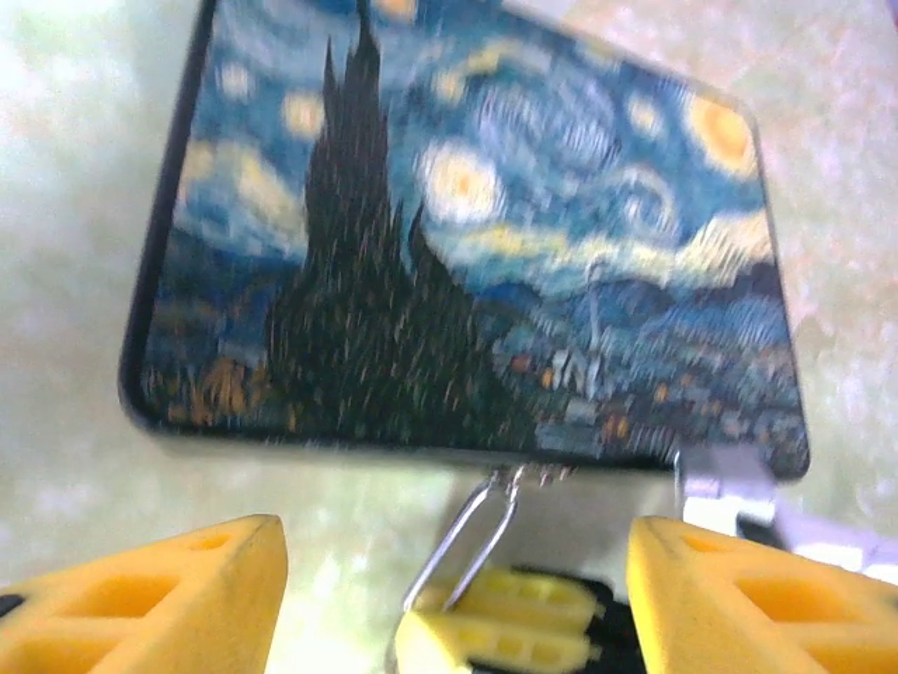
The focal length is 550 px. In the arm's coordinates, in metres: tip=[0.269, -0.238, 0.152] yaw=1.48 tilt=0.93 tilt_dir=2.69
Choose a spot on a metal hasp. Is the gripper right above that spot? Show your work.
Metal hasp: at (724, 480)
Where the gripper would land: (305, 517)
Error right in the picture ≈ 0.088 m
Error up in the picture ≈ 0.010 m
Picture right, in the arm's axes = (cos(yaw), sin(yaw)) = (cos(1.48), sin(1.48)) = (0.091, 0.996)
Picture up, in the arm's axes = (-sin(yaw), cos(yaw)) = (-0.996, 0.091)
Move = error right × picture right + error up × picture up = 0.088 × (0.091, 0.996) + 0.010 × (-0.996, 0.091) = (-0.002, 0.089) m
New position = tip + move = (0.269, -0.238) + (-0.002, 0.089) = (0.267, -0.149) m
Distance to move = √((-0.002)² + 0.089²) = 0.089 m
Lined up (within 0.02 m)? 0.089 ≥ 0.02, so no
